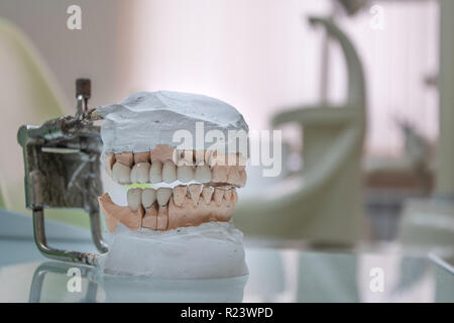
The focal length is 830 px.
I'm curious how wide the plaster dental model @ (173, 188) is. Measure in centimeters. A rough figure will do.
6 centimeters
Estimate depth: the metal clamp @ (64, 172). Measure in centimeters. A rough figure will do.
40 centimeters
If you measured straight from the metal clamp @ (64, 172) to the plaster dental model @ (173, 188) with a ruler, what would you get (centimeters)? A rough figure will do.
7 centimeters
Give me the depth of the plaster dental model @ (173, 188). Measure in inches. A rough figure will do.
14 inches
